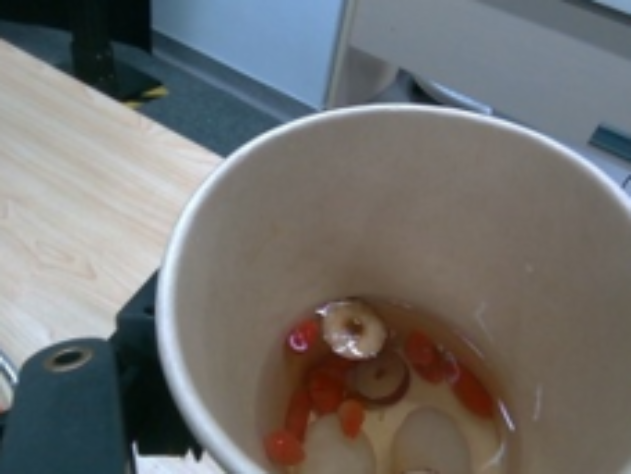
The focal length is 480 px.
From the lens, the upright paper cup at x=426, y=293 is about 5.3 inches away.
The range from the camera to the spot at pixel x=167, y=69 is 71.5 inches.
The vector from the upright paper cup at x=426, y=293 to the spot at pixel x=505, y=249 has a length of 1.4 inches.
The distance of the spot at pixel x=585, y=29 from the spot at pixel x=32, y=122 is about 47.0 inches.
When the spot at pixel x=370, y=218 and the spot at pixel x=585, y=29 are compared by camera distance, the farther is the spot at pixel x=585, y=29.
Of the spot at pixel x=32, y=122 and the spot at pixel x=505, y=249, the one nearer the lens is the spot at pixel x=505, y=249.
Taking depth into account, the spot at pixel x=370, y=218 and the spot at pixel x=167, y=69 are 74.5 inches apart.
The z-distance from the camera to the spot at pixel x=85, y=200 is 17.1 inches.
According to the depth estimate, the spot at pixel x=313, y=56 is 61.6 inches from the camera.
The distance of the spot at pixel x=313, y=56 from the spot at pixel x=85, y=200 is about 50.2 inches.
